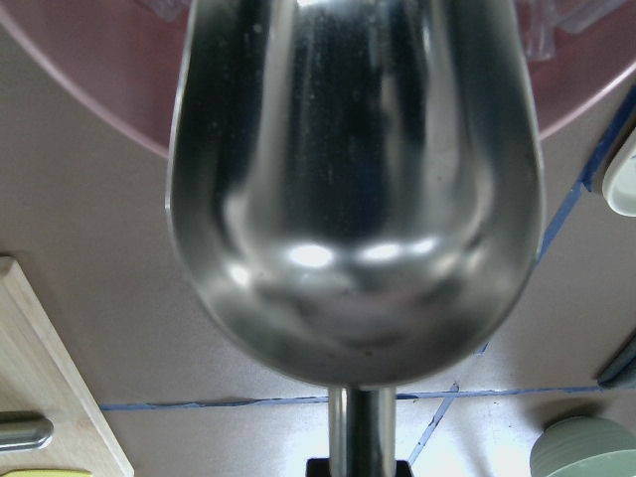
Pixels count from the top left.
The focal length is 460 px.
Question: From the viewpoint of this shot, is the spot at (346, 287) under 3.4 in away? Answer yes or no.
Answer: No

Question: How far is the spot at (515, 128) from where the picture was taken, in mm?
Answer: 123 mm or so.

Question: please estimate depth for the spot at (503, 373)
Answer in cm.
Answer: Depth: 45.2 cm.

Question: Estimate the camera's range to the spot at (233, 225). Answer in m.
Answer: Looks like 0.116 m.

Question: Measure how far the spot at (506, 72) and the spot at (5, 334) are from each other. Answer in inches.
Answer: It's about 13.3 in.

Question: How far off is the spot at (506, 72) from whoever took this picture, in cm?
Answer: The camera is 12.4 cm from the spot at (506, 72).

